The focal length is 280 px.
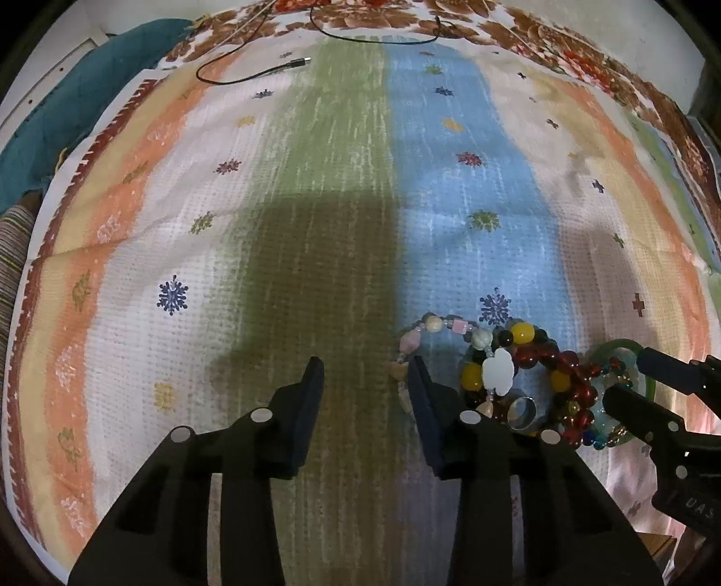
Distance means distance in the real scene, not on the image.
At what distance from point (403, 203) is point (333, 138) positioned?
85 millimetres

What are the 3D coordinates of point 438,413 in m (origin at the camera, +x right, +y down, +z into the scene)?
(0.023, 0.037, 0.080)

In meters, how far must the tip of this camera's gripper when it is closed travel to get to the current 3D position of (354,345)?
0.013

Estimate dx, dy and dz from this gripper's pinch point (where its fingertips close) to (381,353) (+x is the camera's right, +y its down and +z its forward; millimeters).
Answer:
(8, -7, 5)

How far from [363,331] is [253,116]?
0.733 feet

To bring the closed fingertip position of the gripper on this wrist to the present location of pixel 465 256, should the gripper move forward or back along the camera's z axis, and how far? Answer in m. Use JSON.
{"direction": "forward", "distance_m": 0.024}

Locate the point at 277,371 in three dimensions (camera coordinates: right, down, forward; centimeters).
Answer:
(-4.3, 3.6, 12.8)

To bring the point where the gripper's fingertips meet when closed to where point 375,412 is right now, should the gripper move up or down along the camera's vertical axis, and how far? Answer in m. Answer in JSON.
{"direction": "down", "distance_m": 0.020}

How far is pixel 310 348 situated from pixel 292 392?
0.048 meters

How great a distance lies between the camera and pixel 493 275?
0.150 m

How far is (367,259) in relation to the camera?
15.3cm

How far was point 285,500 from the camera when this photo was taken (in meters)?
0.104

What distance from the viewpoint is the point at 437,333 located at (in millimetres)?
140

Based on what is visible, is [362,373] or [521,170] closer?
[362,373]

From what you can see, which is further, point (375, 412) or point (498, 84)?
point (498, 84)

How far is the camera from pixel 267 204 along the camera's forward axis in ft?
0.541

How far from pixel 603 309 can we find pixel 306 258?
7.92 inches

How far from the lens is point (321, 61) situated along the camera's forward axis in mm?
246

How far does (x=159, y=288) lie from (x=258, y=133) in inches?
5.97

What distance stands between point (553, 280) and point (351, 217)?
135 millimetres

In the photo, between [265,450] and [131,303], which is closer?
[265,450]

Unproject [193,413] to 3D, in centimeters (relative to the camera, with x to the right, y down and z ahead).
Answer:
(-9.0, 6.1, 11.6)

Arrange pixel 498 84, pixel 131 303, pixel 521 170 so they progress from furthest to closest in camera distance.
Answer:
pixel 498 84 > pixel 521 170 > pixel 131 303

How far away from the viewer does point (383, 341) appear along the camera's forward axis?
137 mm

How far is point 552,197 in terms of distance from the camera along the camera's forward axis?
0.171m

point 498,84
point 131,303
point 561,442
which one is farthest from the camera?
point 498,84

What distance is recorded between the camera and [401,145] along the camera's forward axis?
188 millimetres
